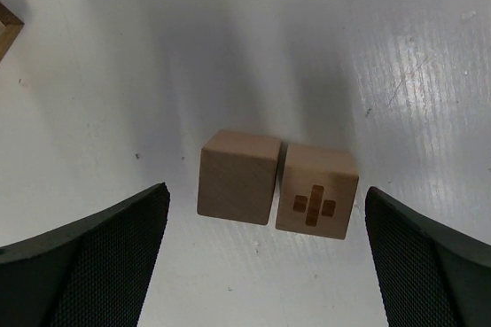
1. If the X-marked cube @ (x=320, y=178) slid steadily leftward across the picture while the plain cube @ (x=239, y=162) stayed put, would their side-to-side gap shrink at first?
yes
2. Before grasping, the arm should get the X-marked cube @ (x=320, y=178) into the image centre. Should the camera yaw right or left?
right
